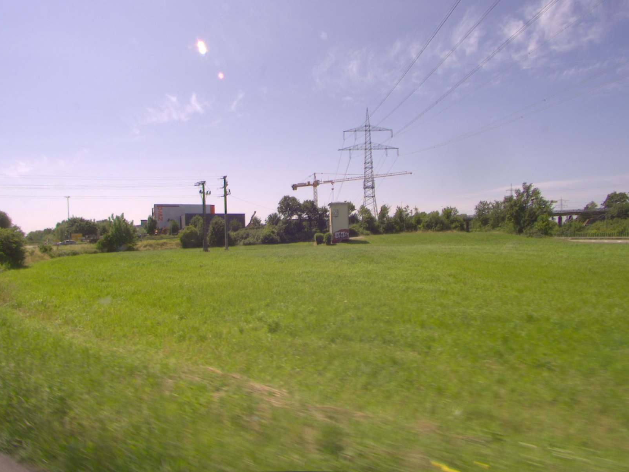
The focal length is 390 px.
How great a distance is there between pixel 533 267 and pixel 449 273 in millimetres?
8479

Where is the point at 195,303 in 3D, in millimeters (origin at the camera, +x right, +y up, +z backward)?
(-4753, -2587, -15139)

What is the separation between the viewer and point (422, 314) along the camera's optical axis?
1228 centimetres

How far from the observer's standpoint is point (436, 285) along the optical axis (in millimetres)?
18948

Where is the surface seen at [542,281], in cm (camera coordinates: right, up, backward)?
(1245, -237, -2158)

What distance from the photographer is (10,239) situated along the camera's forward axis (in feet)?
137

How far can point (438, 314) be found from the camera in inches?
478

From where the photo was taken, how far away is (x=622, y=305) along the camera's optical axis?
13397 millimetres

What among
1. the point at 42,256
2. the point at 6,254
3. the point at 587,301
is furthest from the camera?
the point at 42,256

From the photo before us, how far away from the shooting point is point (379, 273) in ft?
80.5

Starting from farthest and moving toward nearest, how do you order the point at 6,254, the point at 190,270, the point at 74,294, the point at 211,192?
the point at 211,192
the point at 6,254
the point at 190,270
the point at 74,294

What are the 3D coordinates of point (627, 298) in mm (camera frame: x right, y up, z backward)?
(11778, -2261, -15029)

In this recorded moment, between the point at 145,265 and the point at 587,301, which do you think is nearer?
the point at 587,301

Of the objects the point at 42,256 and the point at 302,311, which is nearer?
the point at 302,311

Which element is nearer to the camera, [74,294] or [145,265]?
[74,294]

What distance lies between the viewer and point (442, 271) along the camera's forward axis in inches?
1058

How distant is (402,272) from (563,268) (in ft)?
36.9

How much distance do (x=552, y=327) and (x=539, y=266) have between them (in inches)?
806

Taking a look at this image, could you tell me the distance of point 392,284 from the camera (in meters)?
19.7

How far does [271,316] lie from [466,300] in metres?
7.88

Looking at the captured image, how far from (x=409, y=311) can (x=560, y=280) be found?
44.3 feet

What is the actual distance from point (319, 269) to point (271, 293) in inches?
406

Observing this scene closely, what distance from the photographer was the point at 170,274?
26.7m
